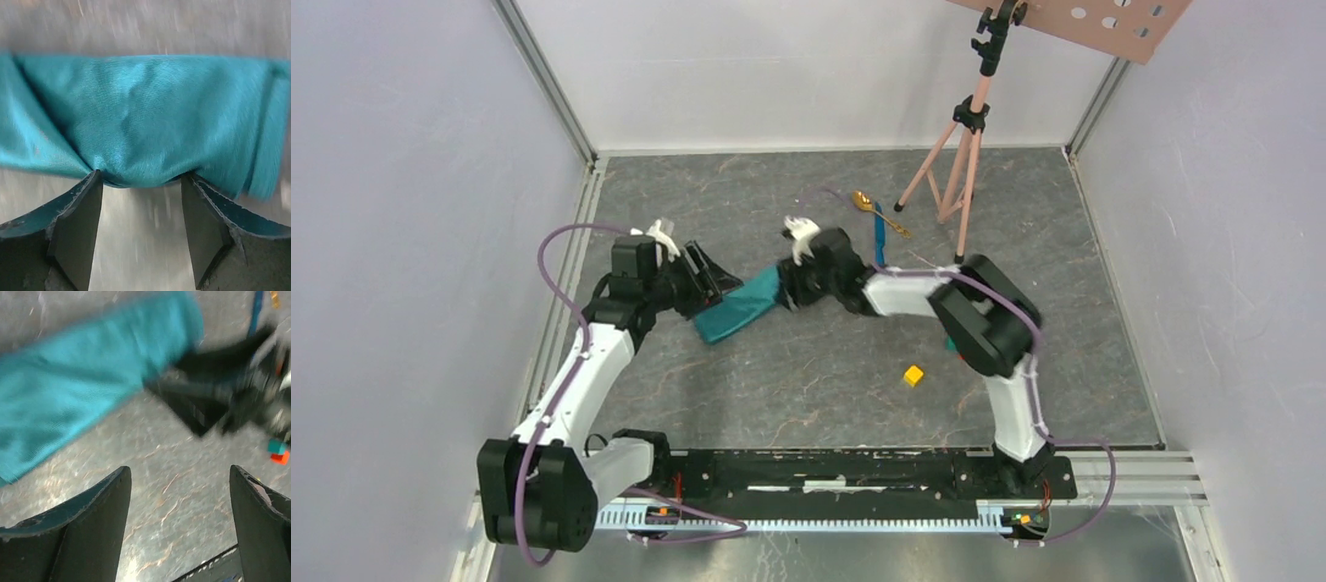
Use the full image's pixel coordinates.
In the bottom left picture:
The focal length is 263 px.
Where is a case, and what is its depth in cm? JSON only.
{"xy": [61, 394], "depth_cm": 22.2}
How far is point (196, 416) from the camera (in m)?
0.259
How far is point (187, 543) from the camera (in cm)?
40.3
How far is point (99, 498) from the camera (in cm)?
9.6
